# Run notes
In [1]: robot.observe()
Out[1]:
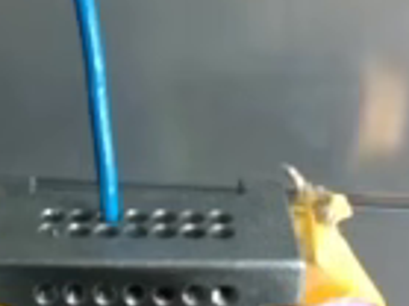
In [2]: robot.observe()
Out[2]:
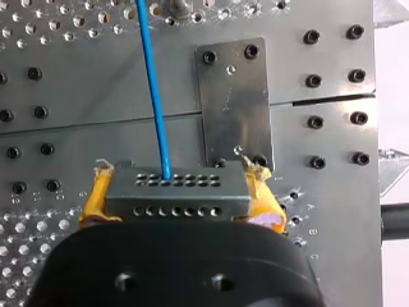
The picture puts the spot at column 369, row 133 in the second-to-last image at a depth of 238 mm.
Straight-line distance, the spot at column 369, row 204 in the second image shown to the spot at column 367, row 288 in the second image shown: 72 mm.
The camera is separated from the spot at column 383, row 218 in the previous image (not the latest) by 241 mm.
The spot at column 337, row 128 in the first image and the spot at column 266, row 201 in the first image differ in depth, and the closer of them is the spot at column 266, row 201 in the first image.
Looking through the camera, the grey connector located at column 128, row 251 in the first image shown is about 111 mm away.
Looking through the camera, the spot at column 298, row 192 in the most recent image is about 318 mm away.
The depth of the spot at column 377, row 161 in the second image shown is 306 mm.
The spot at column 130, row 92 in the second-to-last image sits 250 mm from the camera.
